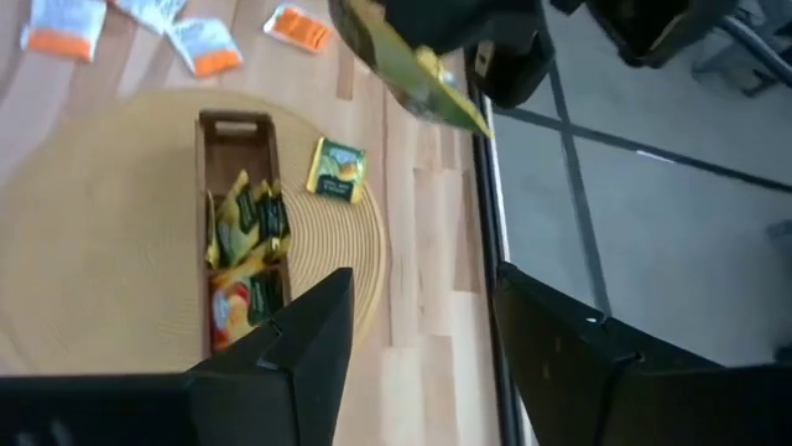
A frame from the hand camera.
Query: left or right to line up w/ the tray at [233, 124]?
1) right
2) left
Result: 2
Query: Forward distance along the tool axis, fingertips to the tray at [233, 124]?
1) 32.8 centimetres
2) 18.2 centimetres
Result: 1
